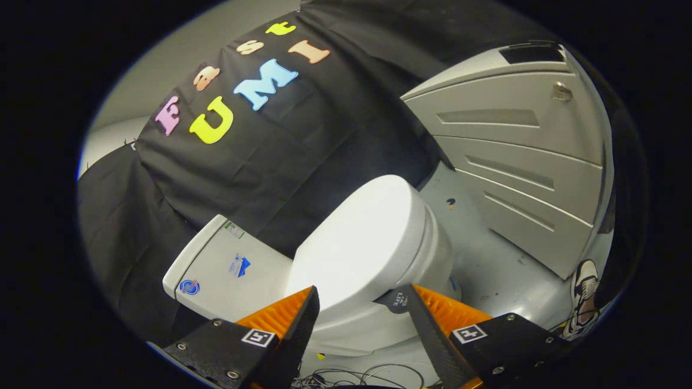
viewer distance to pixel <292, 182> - 42.2 in
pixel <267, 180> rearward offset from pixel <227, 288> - 28.8 in
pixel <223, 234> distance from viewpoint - 17.7 in
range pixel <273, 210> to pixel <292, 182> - 8.9 in
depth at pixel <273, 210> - 43.3 in
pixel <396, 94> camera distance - 39.2 in
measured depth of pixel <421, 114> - 13.2 in
